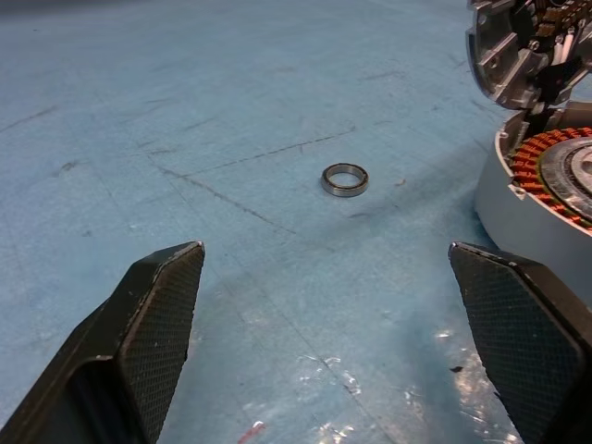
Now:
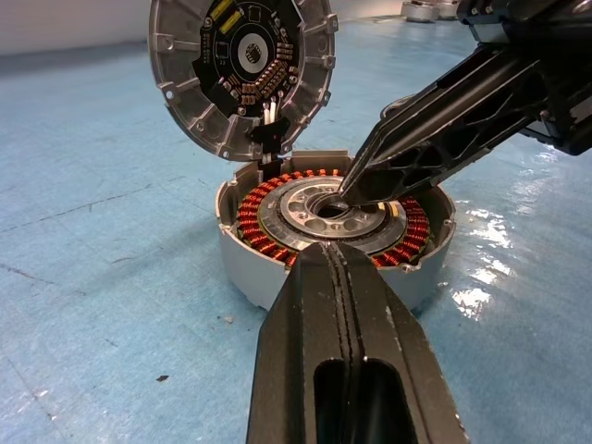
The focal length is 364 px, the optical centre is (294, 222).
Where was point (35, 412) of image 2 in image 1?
[330, 380]
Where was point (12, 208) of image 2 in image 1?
[223, 141]
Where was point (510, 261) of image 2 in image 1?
out of view
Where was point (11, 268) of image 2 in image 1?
[246, 210]
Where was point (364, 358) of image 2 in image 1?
on the gripper
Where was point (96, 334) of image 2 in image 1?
[363, 301]
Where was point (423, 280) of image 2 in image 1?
out of view
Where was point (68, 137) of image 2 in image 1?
[248, 64]
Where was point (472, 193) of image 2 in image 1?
out of view
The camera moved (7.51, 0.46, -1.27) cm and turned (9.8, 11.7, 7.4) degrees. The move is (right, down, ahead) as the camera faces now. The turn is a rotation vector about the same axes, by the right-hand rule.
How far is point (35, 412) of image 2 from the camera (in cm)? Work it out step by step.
Same point in image 1: (330, 380)
Lens distortion: small
Corrected for the turn = (330, 380) rotated by (-9.8, -11.7, -7.4) degrees = (282, 458)
Parallax in x = 282 - 35 = 247 px
Pixels from centre = 282 - 294 = -12 px
Depth = (focal length * move right - pixels from centre * move ahead) / parallax = (364 * 7.51 - (-12) * (-1.27)) / 247 = (2733.64 - 15.24) / 247 = 2718.4 / 247 = 11.0 cm
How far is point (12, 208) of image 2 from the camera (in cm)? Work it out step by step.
Same point in image 1: (223, 141)
Lens distortion: small
Corrected for the turn = (223, 141) rotated by (-9.8, -11.7, -7.4) degrees = (138, 217)
Parallax in x = 138 - 12 = 126 px
Pixels from centre = 138 - 294 = -156 px
Depth = (focal length * move right - pixels from centre * move ahead) / parallax = (364 * 7.51 - (-156) * (-1.27)) / 126 = (2733.64 - 198.12) / 126 = 2535.52 / 126 = 20.1 cm
